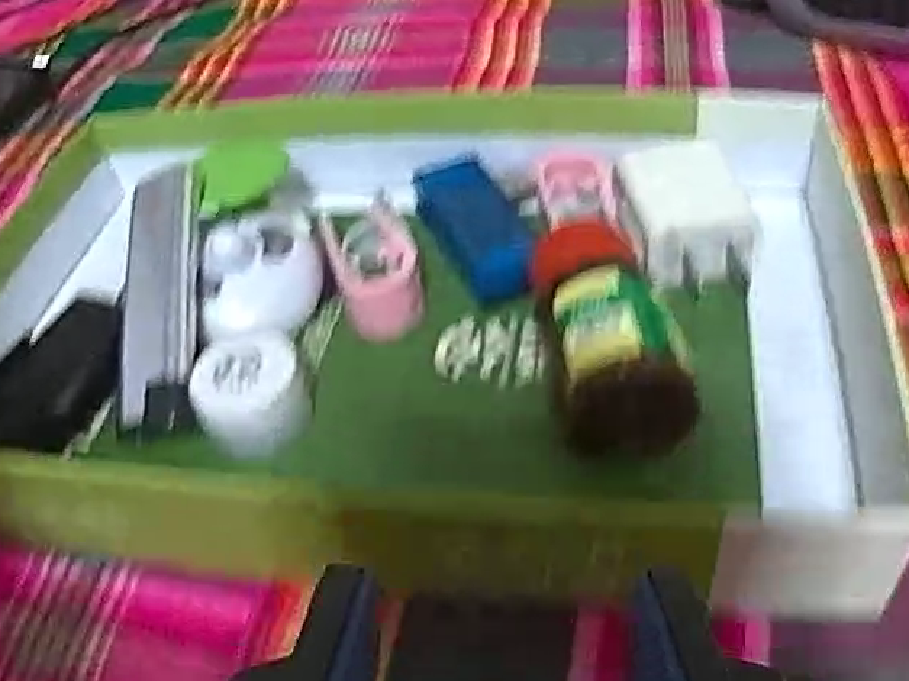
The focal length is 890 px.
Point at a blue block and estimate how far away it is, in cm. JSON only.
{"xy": [476, 228], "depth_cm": 23.9}
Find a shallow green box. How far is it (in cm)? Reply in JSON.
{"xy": [271, 517], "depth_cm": 16.5}
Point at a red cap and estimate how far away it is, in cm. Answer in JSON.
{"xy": [583, 255], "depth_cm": 20.5}
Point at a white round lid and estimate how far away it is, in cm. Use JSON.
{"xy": [251, 393], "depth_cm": 19.8}
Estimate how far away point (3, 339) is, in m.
0.237
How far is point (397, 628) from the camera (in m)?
0.177
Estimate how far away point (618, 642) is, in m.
0.170
